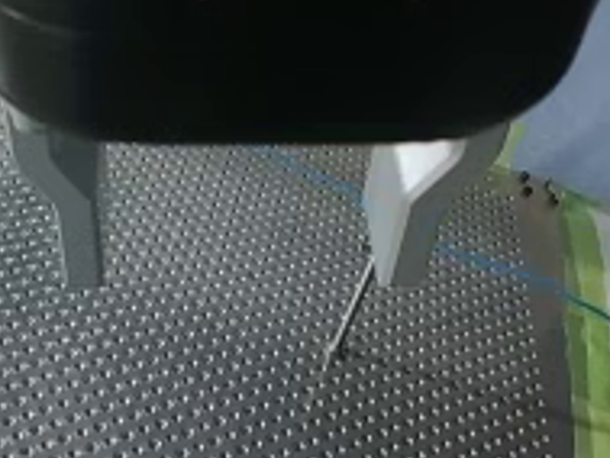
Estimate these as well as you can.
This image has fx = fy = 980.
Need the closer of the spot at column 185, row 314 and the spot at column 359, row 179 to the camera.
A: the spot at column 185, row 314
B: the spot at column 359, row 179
A: the spot at column 185, row 314
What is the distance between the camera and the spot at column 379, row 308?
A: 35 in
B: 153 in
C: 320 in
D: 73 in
A: 35 in
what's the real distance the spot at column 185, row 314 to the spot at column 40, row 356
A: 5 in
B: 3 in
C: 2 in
A: 5 in
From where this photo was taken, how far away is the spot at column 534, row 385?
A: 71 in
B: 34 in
B: 34 in
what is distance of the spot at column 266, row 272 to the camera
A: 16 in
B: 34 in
B: 34 in
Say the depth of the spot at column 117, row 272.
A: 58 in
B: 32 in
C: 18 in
B: 32 in
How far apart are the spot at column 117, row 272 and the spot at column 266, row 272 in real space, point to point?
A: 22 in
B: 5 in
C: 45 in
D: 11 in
B: 5 in
